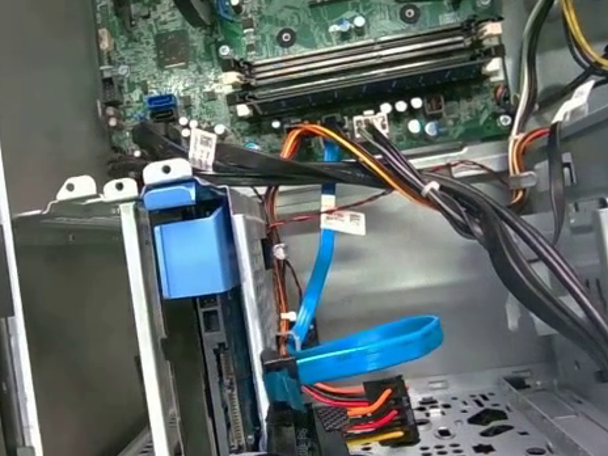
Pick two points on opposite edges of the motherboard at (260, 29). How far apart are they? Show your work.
Physical size ≈ 24.1 cm
Opposite edges: (97, 33), (499, 25)
Apparent size = √((499 − 97)² + (33 − 25)²) = 402 px
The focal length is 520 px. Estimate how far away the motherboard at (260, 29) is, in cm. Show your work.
Distance = focal length × physical size / apparent size = 520 × 24.1 / 402 = 31.2 cm
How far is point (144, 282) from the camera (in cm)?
18.6
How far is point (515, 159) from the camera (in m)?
0.283
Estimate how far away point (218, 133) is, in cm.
31.5
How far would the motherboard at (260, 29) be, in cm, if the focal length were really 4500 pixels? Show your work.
Distance = focal length × physical size / apparent size = 4500 × 24.1 / 402 = 269.8 cm
